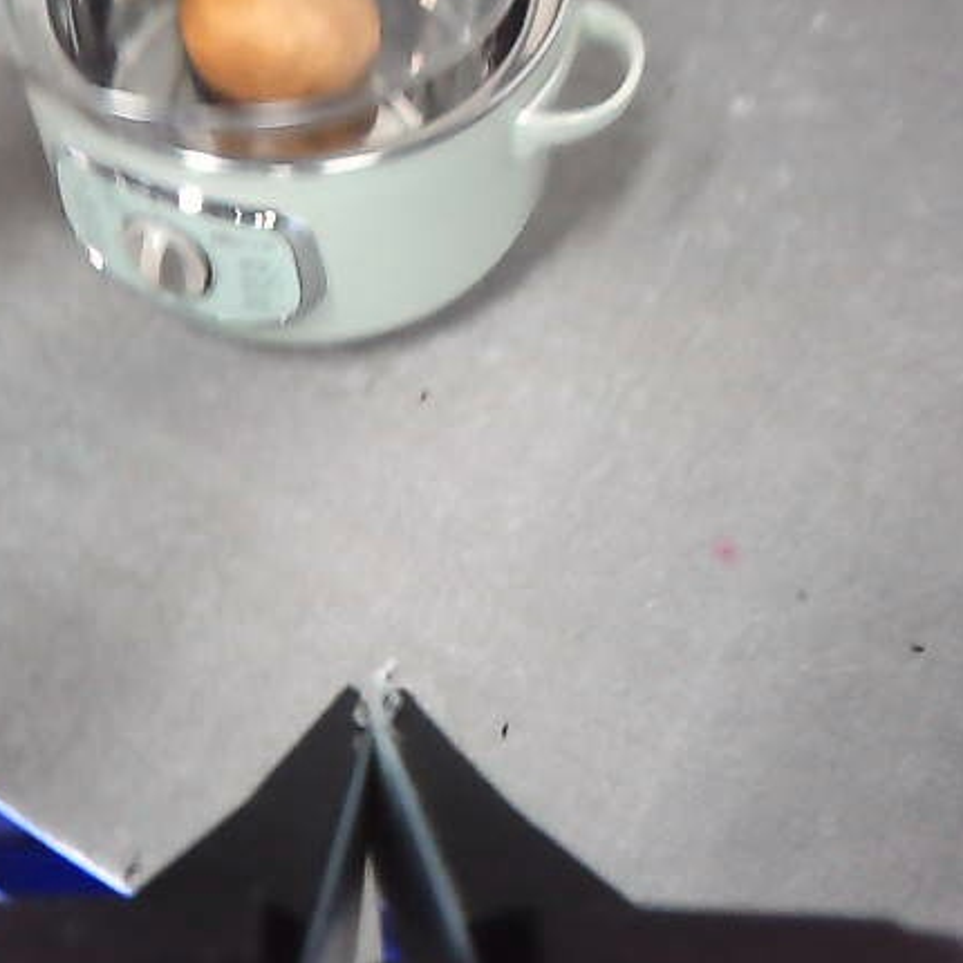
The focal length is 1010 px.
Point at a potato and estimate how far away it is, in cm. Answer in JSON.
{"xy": [283, 36], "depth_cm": 45.5}
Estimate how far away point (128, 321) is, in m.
0.510
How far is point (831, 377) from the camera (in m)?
0.498
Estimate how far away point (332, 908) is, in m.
0.088
